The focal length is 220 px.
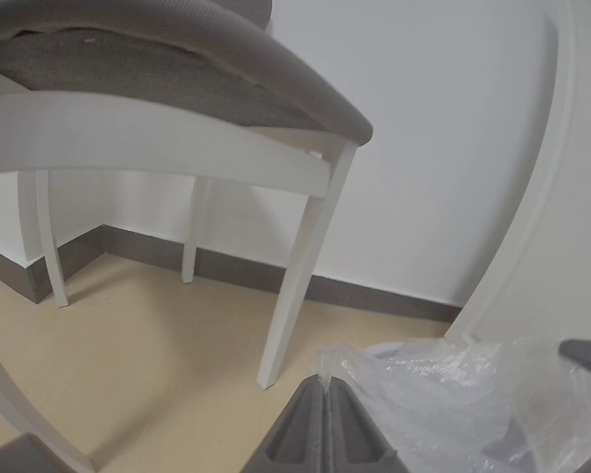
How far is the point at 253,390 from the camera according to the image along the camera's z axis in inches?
12.81

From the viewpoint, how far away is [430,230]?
622mm

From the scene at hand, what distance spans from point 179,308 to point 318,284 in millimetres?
408

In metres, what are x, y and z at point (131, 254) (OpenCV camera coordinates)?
(-0.502, 0.037, 0.574)

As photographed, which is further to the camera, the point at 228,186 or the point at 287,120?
the point at 228,186

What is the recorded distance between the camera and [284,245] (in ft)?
2.040

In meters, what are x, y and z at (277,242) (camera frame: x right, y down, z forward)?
(-0.053, 0.017, 0.618)

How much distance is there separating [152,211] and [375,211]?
2.076ft

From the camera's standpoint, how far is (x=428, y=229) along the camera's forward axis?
24.50 inches

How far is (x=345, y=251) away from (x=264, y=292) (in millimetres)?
275

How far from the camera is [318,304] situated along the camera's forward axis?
0.653 metres

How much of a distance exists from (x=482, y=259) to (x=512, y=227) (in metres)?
0.403

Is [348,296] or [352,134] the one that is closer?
[352,134]

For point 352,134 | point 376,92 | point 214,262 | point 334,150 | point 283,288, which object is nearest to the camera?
point 352,134

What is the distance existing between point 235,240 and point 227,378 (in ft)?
1.216

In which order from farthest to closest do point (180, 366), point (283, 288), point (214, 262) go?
point (214, 262), point (180, 366), point (283, 288)

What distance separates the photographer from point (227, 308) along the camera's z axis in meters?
0.520

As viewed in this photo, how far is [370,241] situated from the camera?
63.0cm

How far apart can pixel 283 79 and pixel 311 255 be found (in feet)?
0.625

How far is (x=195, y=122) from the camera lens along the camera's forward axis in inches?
4.63

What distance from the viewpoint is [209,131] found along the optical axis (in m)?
0.127

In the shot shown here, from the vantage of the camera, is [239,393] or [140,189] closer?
[239,393]

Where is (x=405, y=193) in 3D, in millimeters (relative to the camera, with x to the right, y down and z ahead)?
(317, -134, 580)
